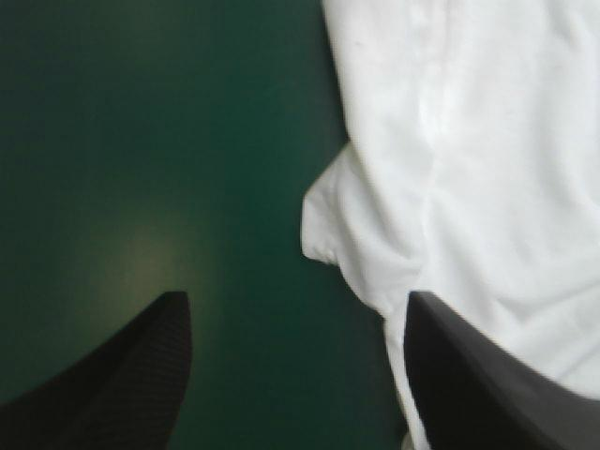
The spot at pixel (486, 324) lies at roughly ten inches from the camera.
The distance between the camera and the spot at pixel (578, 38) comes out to ten inches.
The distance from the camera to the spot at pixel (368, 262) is ten inches.
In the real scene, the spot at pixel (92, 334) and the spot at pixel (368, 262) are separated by seven inches, point to point.
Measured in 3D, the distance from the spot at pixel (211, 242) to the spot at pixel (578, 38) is nine inches.
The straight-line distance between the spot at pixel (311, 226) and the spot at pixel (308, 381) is three inches.
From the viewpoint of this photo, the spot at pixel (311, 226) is eleven inches away.
